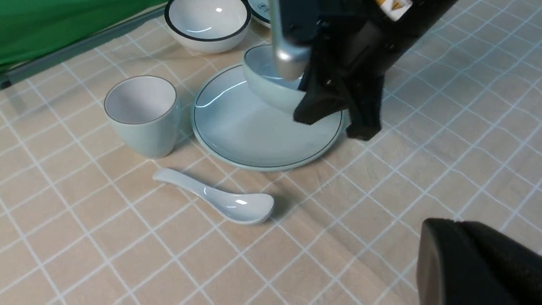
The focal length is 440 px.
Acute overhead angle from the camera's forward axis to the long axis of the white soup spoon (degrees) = 69
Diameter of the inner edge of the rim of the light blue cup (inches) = 2.6
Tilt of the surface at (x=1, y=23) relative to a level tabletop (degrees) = 90
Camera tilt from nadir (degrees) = 38
